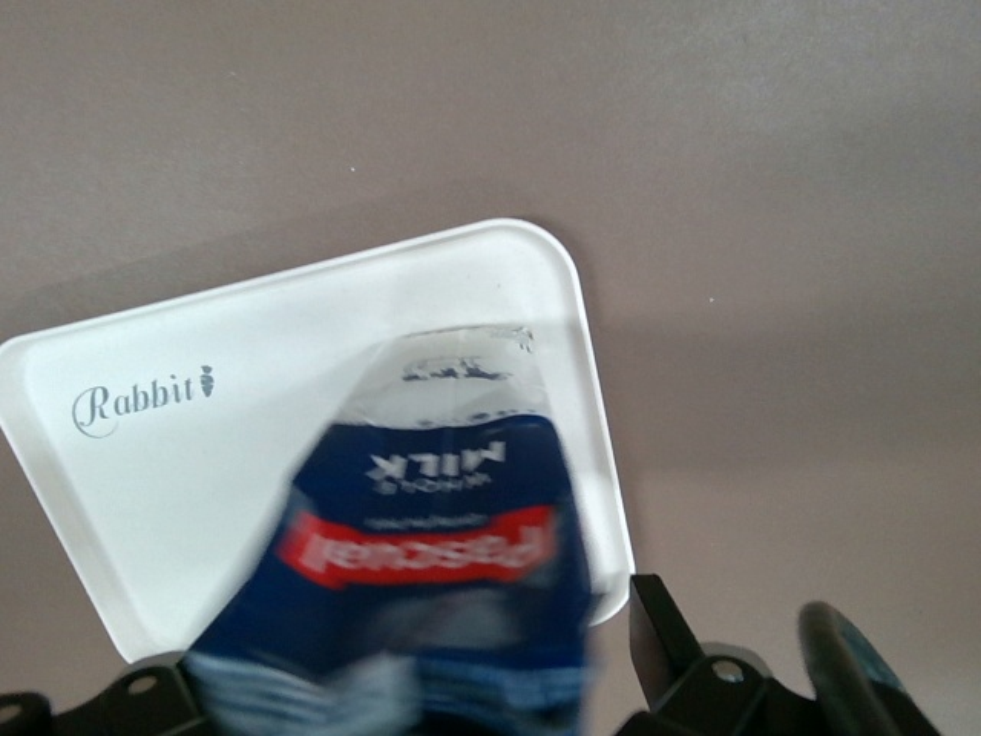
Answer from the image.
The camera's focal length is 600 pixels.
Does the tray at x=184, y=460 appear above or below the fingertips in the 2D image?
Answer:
above
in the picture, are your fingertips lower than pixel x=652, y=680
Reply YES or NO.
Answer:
NO
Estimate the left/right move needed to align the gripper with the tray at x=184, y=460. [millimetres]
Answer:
left by 148
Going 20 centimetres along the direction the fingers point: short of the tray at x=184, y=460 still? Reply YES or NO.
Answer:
NO
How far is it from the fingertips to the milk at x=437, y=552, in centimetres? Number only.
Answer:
2.9
